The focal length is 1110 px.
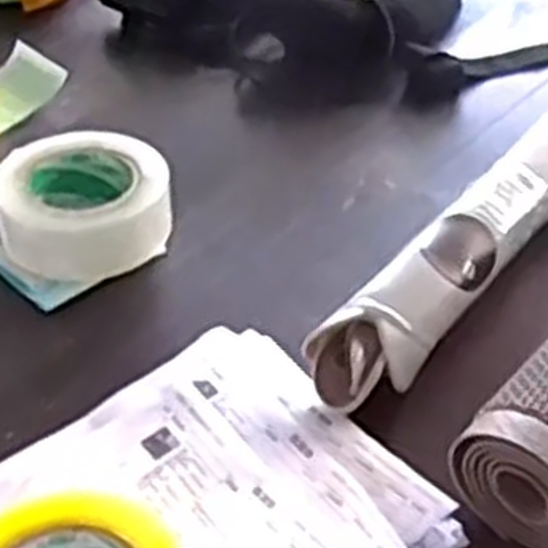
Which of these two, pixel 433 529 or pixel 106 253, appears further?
pixel 106 253

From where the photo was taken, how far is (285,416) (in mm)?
708

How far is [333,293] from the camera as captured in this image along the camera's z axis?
2.588 ft

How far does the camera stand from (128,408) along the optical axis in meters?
0.711

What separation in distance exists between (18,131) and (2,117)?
0.059ft

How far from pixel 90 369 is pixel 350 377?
16.8cm

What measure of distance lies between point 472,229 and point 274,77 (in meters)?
0.341

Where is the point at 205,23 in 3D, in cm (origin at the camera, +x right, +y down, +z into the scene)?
(-6.3, -23.3, 103.4)

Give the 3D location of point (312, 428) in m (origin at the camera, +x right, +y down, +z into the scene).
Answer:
(0.025, 0.097, 0.702)

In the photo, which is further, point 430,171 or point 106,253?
point 430,171

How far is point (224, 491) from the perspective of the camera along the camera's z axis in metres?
0.671

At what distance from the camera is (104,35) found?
105.4 centimetres

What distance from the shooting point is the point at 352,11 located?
957mm

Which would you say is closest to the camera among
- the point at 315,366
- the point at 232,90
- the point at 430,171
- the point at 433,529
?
the point at 433,529

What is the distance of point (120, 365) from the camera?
73.6cm

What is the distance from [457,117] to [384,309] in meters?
0.307

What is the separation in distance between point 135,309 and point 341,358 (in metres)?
0.157

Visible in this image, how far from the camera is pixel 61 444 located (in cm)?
69.4

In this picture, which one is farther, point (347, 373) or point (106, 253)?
point (106, 253)

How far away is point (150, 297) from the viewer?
800mm

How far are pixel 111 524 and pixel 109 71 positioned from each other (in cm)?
53.0

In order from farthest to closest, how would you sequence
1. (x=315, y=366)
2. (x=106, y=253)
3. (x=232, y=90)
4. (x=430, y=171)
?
(x=232, y=90)
(x=430, y=171)
(x=106, y=253)
(x=315, y=366)

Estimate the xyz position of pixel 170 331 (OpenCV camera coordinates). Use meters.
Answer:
(-0.069, 0.038, 0.763)
